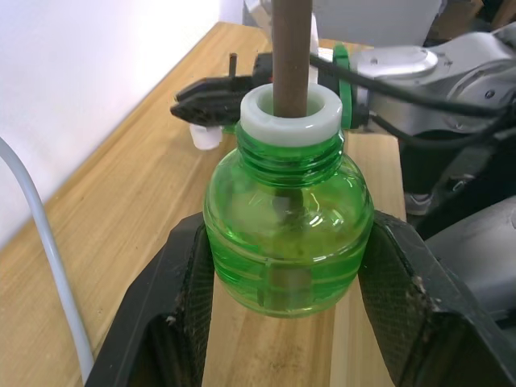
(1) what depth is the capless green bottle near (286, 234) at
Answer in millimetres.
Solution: 70 millimetres
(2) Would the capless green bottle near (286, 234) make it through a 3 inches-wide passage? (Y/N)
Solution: Y
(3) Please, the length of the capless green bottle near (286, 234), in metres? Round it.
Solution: 0.06 metres
